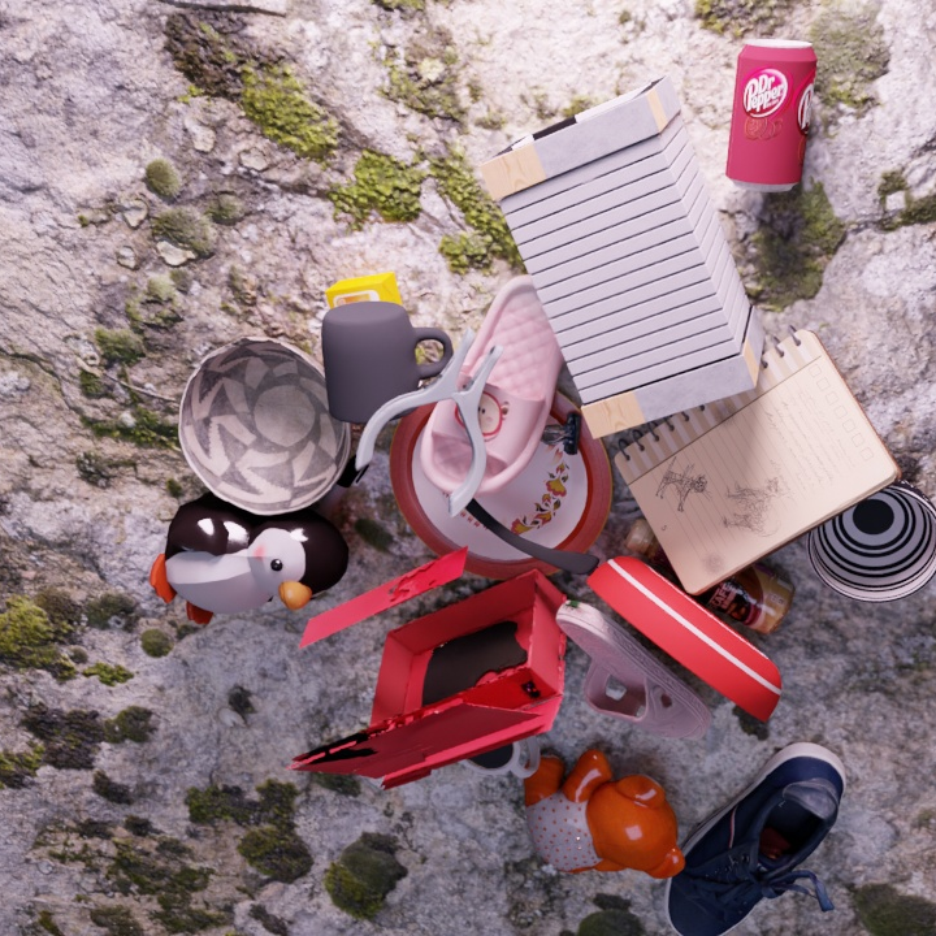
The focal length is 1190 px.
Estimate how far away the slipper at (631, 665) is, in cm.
117.7
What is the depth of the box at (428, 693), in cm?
115.0
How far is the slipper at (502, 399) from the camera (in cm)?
111.1
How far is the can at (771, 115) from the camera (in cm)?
97.8
